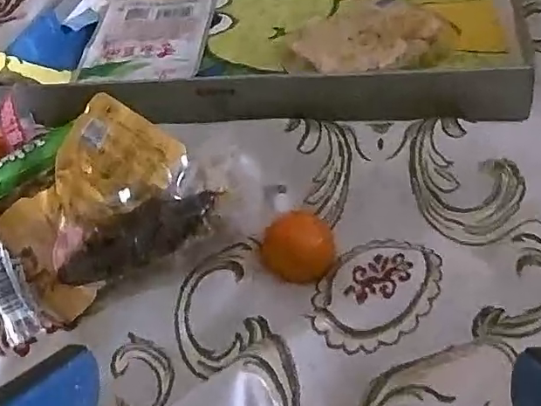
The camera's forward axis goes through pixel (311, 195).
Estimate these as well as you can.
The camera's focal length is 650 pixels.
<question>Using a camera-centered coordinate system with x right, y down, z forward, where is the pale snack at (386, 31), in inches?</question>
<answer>(2.1, -4.2, 16.4)</answer>
